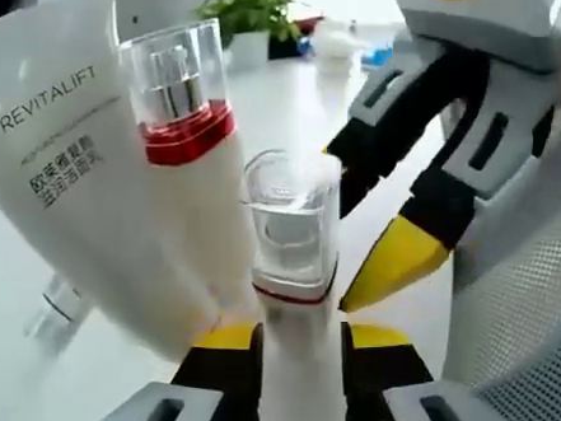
Prompt: What is the distance between the camera and the potted plant at <246, 15>? (in centimetres)
Response: 67.1 centimeters

Prompt: Between pixel <267, 79> and the red-collared pump bottle at <177, 98>, what's closest to the camera?
Response: the red-collared pump bottle at <177, 98>

Prompt: Give me the depth of pixel <154, 206>. (in centimetres)
Response: 8.2 centimeters

